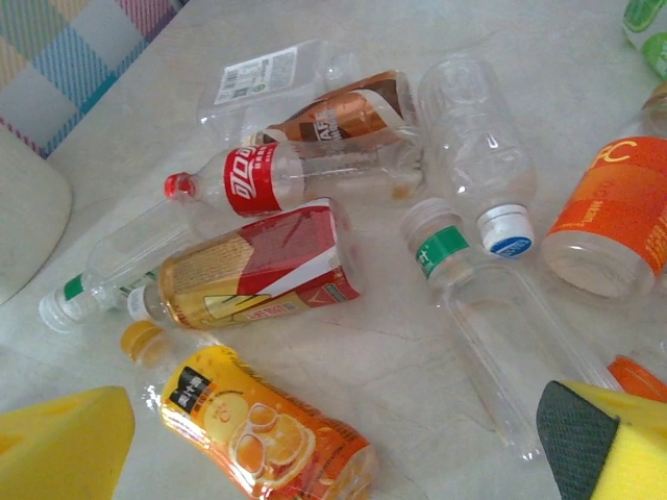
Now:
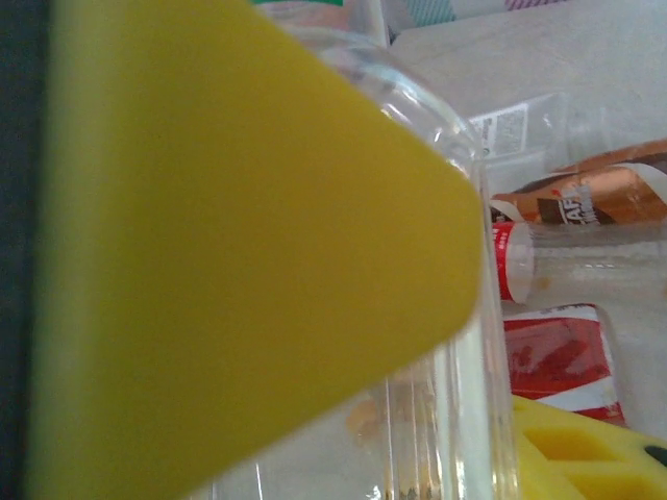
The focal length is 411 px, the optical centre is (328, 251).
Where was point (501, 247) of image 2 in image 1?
[268, 162]
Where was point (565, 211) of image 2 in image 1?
[318, 132]
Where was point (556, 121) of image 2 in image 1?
[317, 62]
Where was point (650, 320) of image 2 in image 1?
[380, 217]
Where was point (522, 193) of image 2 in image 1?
[290, 120]
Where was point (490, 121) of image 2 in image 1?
[267, 61]
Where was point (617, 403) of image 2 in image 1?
[340, 266]
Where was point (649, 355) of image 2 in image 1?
[378, 243]
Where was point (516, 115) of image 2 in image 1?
[288, 56]
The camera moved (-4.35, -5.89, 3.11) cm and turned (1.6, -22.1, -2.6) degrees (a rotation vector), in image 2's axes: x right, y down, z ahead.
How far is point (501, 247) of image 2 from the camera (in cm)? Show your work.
Match in image 1: (268, 162)
Lens distortion: small
With the camera's turn undone = (268, 162) rotated by (-1.6, 22.1, 2.6) degrees = (433, 173)
Parallax in y = 173 - 247 = -74 px
Pixels from centre = 173 - 251 = -78 px
Depth = (focal length · move down - pixels from centre · move ahead) / parallax = (411 · (-5.89) - (-78) · 3.11) / (-74) = (-2420.79 - (-242.58)) / (-74) = -2178.21 / (-74) = 29.4 cm
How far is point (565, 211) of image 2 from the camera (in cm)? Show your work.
Match in image 1: (318, 132)
Lens distortion: small
With the camera's turn undone = (318, 132) rotated by (-1.6, 22.1, 2.6) degrees = (488, 140)
Parallax in x = 488 - 565 = -77 px
Pixels from centre = 488 - 328 = 160 px
Depth = (focal length · move right - pixels from centre · move ahead) / parallax = (411 · (-4.35) - 160 · 3.11) / (-77) = (-1787.85 - 497.6) / (-77) = -2285.45 / (-77) = 29.7 cm
